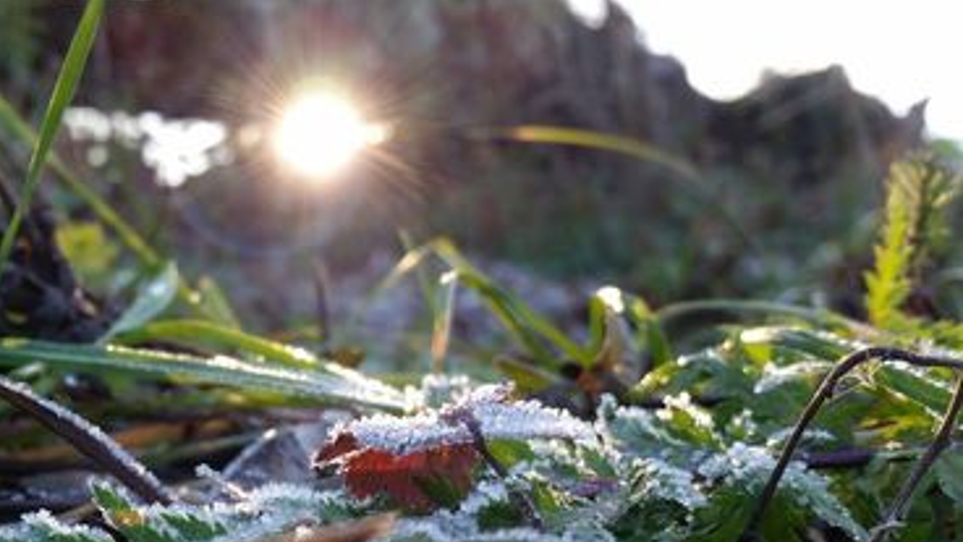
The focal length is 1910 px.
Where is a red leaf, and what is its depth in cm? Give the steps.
Location: (401, 469)
Opposite edges: (315, 462), (472, 477)
Size in the image = sqrt((472 - 315)^2 + (477 - 462)^2) = 158 px
True size: about 2.4 cm
Depth = focal length * true size / size in the image = 1910 * 2.4 / 158 = 29.0 cm
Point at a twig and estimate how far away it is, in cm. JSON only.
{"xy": [61, 428], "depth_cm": 32.1}
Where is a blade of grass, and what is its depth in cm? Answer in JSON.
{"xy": [194, 373], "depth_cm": 37.0}
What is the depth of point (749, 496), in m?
0.30
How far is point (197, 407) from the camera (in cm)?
43.1
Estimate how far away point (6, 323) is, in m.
0.45
